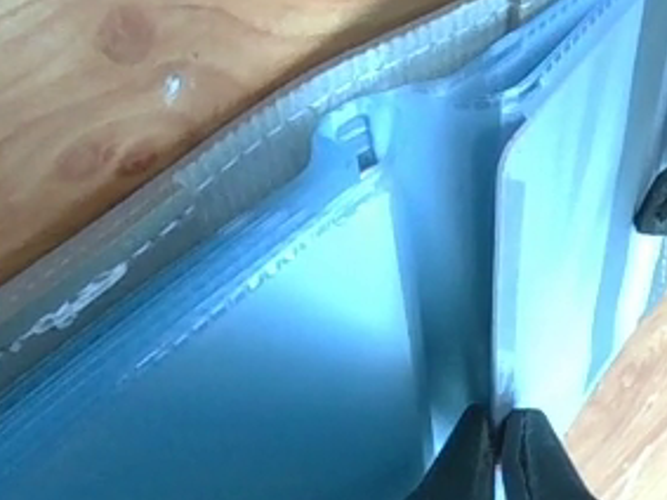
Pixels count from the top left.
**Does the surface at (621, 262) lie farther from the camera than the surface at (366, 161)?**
Yes

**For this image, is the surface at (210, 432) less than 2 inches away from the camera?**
No

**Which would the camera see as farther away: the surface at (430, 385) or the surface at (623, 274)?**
I think the surface at (623, 274).

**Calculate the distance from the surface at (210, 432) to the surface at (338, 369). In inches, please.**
That's roughly 0.7 inches.

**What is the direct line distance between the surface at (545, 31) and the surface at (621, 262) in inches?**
Approximately 2.3 inches.

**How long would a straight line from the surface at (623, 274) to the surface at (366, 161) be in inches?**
Best guess: 3.1 inches.

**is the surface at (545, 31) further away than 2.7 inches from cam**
Yes

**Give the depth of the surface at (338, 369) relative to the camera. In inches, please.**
Its depth is about 4.5 inches.

